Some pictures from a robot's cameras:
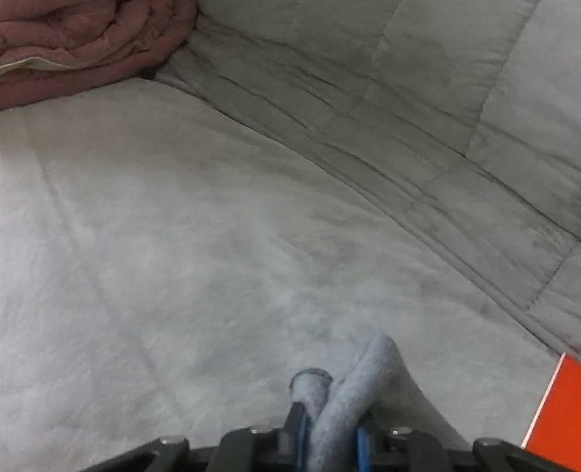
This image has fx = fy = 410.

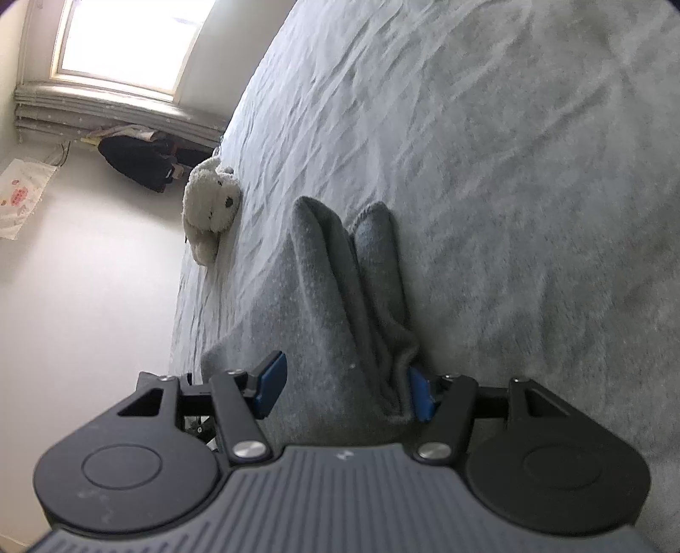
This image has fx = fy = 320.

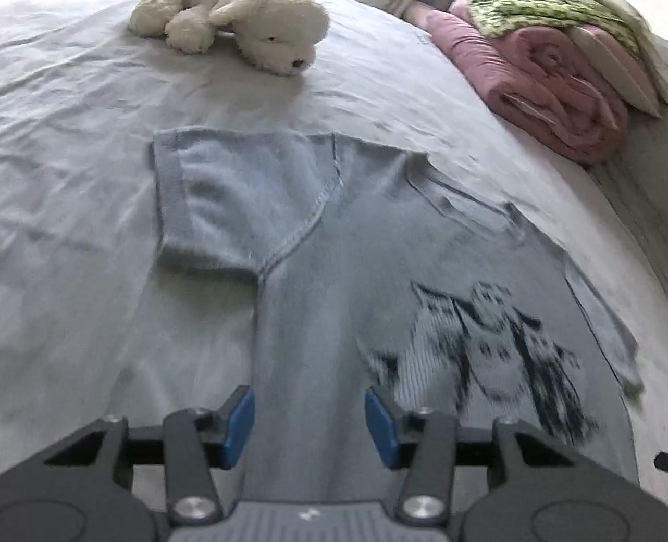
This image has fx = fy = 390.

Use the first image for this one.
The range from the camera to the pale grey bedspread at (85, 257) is 262 mm.
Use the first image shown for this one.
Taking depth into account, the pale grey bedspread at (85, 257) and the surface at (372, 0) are 408 mm apart.
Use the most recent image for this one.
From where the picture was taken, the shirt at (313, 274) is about 273 mm away.
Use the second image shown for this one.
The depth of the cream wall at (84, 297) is 1546 mm.
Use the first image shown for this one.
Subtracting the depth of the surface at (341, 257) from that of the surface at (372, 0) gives 113 mm.
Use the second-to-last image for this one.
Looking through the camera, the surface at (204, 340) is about 614 mm away.
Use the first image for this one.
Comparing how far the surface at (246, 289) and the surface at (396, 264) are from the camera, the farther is the surface at (396, 264).
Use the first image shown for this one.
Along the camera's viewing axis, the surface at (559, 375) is 247 mm out.
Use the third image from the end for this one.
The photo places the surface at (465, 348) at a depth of 262 mm.
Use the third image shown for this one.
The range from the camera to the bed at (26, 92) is 263 mm.
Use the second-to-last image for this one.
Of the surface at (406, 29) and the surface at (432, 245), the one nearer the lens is the surface at (432, 245).
